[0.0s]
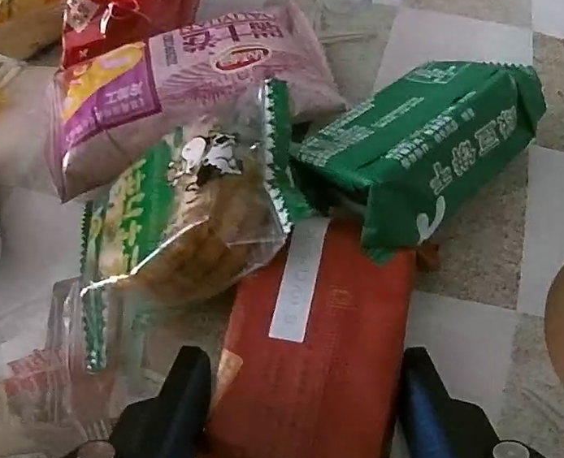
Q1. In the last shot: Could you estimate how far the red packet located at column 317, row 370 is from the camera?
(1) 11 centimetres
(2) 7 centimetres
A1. (1)

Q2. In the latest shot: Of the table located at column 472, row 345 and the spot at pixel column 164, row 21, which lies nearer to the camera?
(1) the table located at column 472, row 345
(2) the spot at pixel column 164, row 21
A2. (1)

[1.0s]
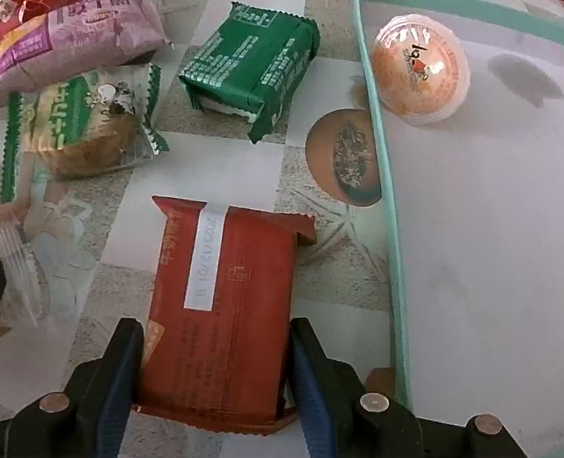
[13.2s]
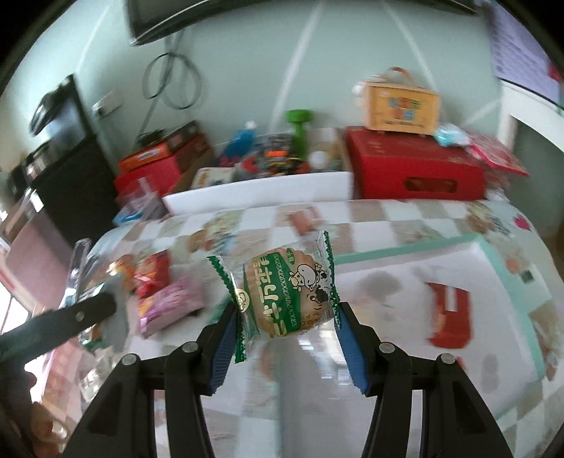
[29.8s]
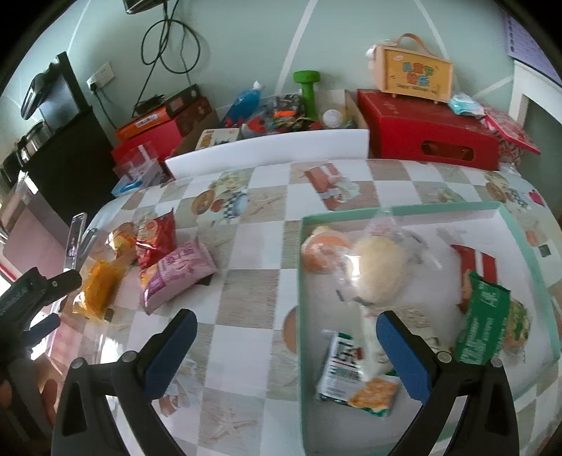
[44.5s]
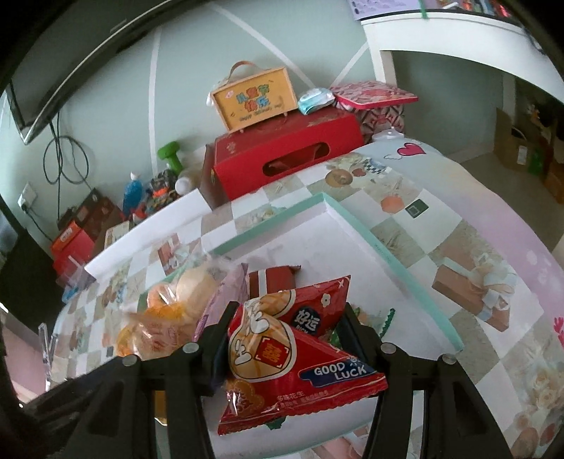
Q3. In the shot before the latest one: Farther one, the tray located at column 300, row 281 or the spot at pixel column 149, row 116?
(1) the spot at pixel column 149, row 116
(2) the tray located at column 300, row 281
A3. (1)

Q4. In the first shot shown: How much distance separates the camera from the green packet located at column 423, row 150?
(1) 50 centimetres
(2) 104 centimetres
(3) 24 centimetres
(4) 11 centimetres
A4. (4)

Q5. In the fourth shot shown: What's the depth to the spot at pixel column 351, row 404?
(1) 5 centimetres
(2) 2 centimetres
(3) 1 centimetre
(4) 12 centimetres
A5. (4)

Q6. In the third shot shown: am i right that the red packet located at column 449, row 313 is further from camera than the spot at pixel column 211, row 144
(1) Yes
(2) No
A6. (2)

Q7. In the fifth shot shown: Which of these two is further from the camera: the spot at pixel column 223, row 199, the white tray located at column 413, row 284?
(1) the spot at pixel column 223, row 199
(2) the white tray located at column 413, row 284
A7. (1)

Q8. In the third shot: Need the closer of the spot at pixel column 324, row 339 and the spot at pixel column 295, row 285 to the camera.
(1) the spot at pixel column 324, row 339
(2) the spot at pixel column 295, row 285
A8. (2)

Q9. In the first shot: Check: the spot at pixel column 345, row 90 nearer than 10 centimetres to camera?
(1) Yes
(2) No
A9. (2)

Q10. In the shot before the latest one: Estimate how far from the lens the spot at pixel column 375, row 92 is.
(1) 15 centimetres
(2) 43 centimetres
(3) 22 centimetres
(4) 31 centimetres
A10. (2)

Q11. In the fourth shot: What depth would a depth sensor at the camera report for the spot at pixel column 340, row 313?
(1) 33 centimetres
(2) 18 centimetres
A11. (2)

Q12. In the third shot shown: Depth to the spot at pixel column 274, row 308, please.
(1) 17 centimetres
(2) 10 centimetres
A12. (2)

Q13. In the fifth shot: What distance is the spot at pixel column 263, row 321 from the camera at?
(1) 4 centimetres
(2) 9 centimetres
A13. (2)

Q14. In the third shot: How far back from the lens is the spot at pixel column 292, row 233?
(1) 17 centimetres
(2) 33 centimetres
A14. (2)

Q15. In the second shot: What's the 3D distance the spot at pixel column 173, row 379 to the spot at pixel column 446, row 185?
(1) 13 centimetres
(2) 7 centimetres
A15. (1)

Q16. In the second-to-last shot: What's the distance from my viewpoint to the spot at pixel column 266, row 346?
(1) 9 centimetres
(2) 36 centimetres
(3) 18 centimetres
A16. (3)

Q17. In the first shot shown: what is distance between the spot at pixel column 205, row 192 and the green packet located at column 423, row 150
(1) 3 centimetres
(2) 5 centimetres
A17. (2)

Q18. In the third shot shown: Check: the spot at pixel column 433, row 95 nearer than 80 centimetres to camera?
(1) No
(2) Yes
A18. (2)

